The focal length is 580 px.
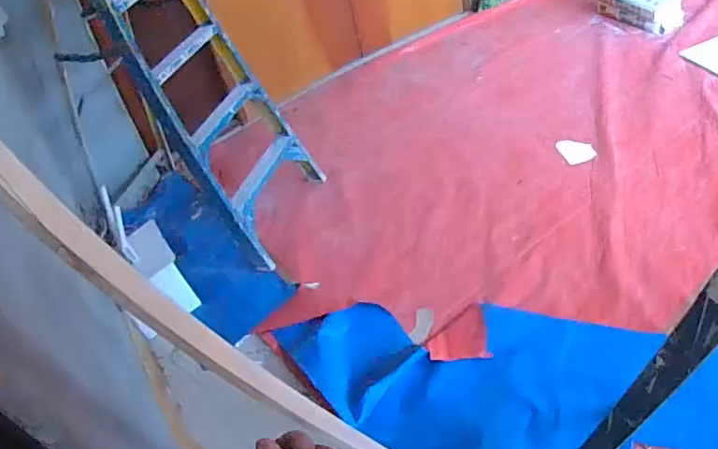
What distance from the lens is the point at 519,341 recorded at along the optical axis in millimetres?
1734

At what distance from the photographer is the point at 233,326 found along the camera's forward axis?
2.089 metres

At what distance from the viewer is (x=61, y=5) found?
196.5 cm

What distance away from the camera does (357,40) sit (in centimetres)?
335.5

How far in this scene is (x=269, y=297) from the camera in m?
2.168

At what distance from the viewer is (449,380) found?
1.717 meters

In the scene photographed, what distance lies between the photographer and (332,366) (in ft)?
6.051

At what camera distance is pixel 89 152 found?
2356 millimetres
